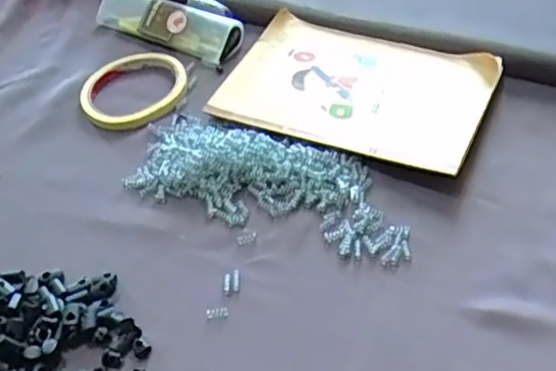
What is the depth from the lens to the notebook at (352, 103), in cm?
50.9
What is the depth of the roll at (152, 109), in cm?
53.8
